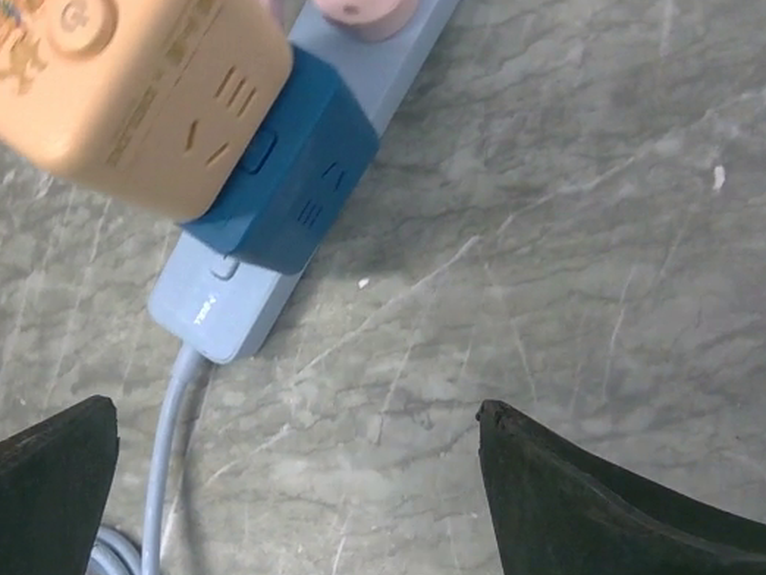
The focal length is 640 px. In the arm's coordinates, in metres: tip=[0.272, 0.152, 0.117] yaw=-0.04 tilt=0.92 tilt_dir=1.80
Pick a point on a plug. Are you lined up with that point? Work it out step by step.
Plug: at (219, 297)
Going straight down, the gripper lands at: (394, 378)
Error right in the picture ≈ -0.060 m
Error up in the picture ≈ 0.031 m
Picture right, in the arm's axes = (cos(yaw), sin(yaw)) = (cos(-0.04), sin(-0.04)) = (0.999, -0.040)
Picture up, in the arm's axes = (-sin(yaw), cos(yaw)) = (0.040, 0.999)
Move = error right × picture right + error up × picture up = -0.060 × (0.999, -0.040) + 0.031 × (0.040, 0.999) = (-0.059, 0.033) m
New position = tip + move = (0.272, 0.152) + (-0.059, 0.033) = (0.213, 0.185) m
Distance to move = √((-0.059)² + 0.033²) = 0.068 m
Lined up (within 0.02 m)? 0.068 ≥ 0.02, so no
